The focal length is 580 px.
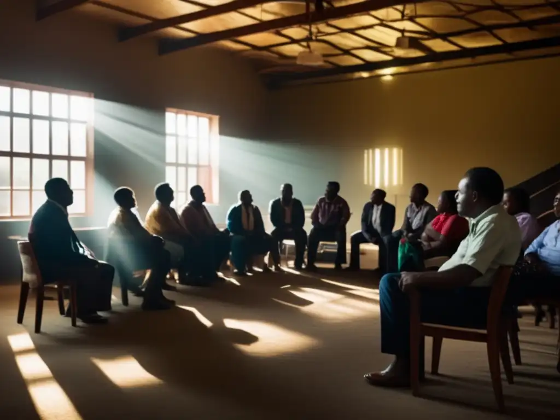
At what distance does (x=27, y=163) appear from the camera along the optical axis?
737 cm

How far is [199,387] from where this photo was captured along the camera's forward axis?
3076mm

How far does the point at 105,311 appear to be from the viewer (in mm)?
5051

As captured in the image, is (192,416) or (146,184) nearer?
(192,416)

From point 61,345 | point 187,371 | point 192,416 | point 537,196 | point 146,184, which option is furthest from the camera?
point 146,184

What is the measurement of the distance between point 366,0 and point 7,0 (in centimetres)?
426

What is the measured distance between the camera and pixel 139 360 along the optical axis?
11.6ft

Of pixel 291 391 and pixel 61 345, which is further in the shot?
pixel 61 345

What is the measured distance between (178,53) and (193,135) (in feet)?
4.56

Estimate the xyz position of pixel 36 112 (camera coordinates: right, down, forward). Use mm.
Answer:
(-3121, -1250, 7418)

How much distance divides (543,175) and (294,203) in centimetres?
337

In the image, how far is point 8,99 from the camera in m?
7.09

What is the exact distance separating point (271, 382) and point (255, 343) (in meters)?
0.84

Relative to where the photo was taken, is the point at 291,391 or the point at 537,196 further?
the point at 537,196

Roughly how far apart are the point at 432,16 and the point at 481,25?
884 millimetres

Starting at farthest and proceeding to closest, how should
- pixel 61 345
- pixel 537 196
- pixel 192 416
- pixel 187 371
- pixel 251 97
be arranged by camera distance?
pixel 251 97 > pixel 537 196 > pixel 61 345 > pixel 187 371 > pixel 192 416

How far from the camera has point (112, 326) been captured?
14.8 ft

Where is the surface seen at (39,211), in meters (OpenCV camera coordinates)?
(-1.83, 0.01, 4.41)

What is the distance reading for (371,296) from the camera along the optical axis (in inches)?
237

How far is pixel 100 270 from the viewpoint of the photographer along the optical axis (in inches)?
185

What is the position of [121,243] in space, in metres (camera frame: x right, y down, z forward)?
(-1.46, 0.31, 5.35)

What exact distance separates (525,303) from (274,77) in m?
8.09

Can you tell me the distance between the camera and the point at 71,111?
7.79m
